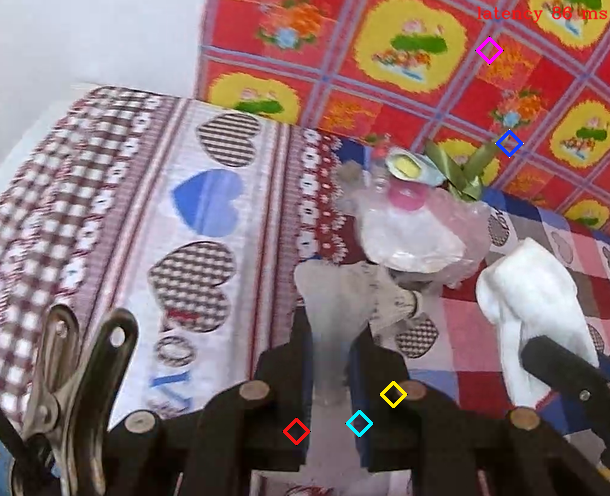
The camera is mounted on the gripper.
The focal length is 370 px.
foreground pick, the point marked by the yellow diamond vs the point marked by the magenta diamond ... point marked by the yellow diamond
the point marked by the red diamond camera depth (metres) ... 0.076
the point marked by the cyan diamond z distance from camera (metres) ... 0.080
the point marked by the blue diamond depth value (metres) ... 0.432
